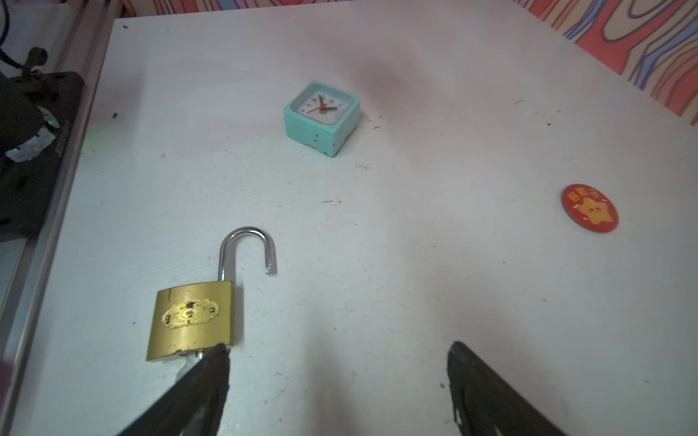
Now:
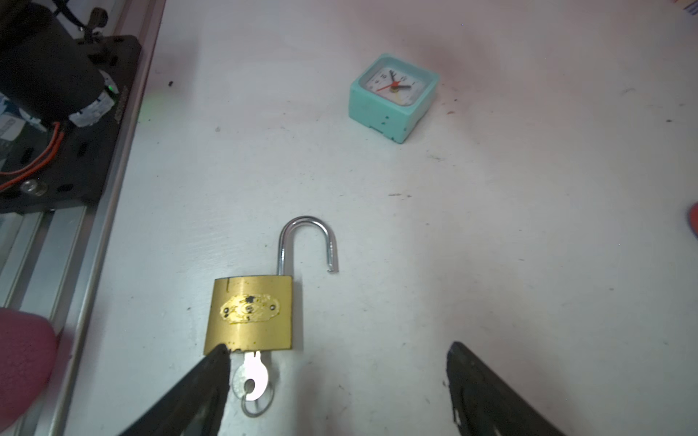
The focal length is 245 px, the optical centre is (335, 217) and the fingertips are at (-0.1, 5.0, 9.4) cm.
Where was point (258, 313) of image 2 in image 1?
[198, 316]
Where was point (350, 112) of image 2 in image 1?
[287, 132]
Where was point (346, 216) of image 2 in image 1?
[284, 224]
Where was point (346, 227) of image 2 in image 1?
[284, 234]
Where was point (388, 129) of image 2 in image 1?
[320, 146]
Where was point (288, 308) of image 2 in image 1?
[227, 309]
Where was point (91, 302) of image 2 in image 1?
[32, 329]
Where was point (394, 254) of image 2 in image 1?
[326, 253]
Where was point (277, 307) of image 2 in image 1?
[217, 309]
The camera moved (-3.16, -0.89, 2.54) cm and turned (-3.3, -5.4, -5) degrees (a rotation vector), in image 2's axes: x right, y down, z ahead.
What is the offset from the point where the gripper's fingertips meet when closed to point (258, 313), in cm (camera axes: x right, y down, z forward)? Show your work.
Same point in image 1: (198, 316)
Lens distortion: small
Corrected for the turn = (198, 316) rotated by (3.3, 5.4, 5) degrees = (222, 285)
Shift in x = 222 − 258 = -36 px
Pixels from centre = 222 − 335 = -113 px
Depth = (focal length × move right − pixels from centre × move ahead) / shift = (245 × (-3.16) − (-113) × 2.54) / (-36) = (-774.2 − (-287.02)) / (-36) = -487.18 / (-36) = 13.5 cm
Right of the camera ≈ -4.2 cm
Down from the camera ≈ 5.0 cm
Offset = (right, down, depth) − fingertips = (-4.2, 5.0, 13.5) − (-0.1, 5.0, 9.4) = (-4.1, 0.0, 4.1) cm
Between the fingers? no
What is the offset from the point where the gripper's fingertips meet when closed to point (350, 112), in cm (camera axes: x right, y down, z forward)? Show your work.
Same point in image 1: (287, 132)
Lens distortion: small
Corrected for the turn = (287, 132) rotated by (3.3, 5.4, 5) degrees = (318, 114)
Shift in x = 318 − 350 = -32 px
Pixels from centre = 318 − 335 = -17 px
Depth = (focal length × move right − pixels from centre × move ahead) / shift = (245 × (-3.16) − (-17) × 2.54) / (-32) = (-774.2 − (-43.18)) / (-32) = -731.02 / (-32) = 22.8 cm
Right of the camera ≈ 1.4 cm
Down from the camera ≈ -9.2 cm
Offset = (right, down, depth) − fingertips = (1.4, -9.2, 22.8) − (-0.1, 5.0, 9.4) = (1.5, -14.2, 13.4) cm
Between the fingers? no
